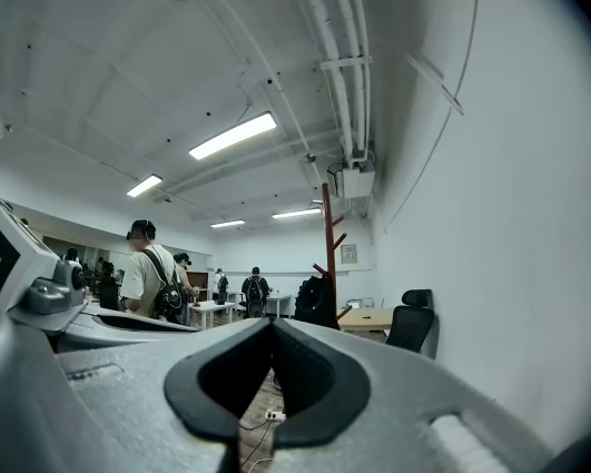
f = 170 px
How far does the tabletop seen at x=366, y=317 lie from the point of view of this shot? Not visible? Then just say N/A.
around 2.04 meters
Point to a coat stand. Not visible? Then just say N/A.
x=330, y=250
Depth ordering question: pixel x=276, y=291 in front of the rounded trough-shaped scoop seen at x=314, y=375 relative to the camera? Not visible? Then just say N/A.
N/A
